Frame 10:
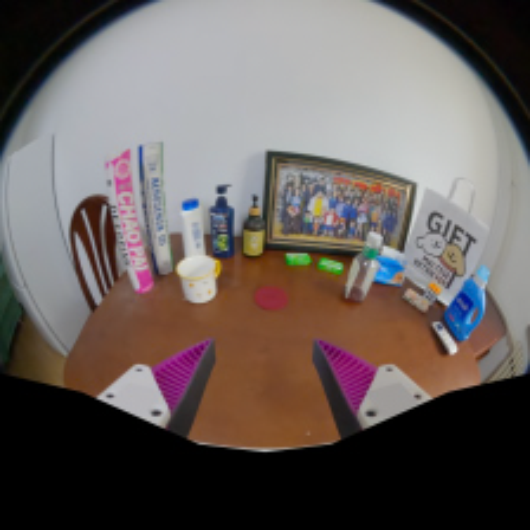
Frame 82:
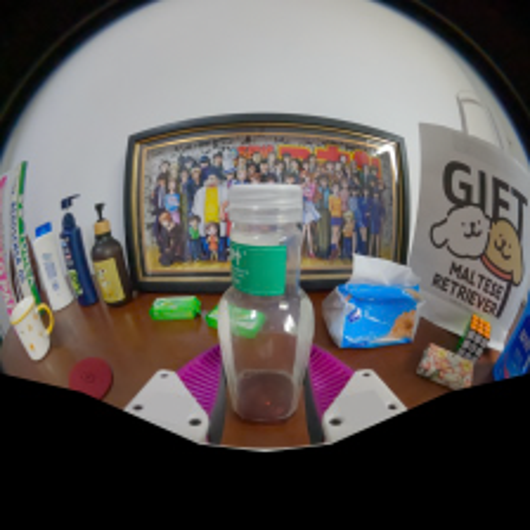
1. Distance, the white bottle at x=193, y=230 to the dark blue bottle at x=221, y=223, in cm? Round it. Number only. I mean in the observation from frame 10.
9
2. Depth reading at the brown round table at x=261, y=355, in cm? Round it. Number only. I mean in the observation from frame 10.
39
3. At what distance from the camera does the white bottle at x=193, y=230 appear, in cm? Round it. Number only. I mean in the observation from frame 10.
58
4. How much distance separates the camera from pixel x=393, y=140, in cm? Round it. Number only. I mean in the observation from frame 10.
57
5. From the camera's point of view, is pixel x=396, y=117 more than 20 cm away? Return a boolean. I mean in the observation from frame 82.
true
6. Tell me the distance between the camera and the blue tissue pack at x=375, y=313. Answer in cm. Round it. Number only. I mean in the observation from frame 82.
24
